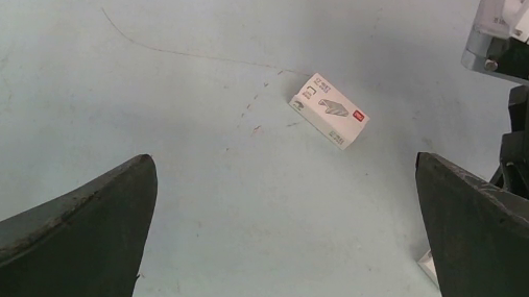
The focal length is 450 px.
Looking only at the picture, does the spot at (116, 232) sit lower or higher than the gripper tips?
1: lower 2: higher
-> 1: lower
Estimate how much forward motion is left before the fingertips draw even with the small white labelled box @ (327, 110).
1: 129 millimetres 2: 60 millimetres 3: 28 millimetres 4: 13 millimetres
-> 1: 129 millimetres
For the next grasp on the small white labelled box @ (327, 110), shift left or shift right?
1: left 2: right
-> 2: right
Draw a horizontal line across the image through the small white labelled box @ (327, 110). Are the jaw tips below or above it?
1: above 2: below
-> 2: below
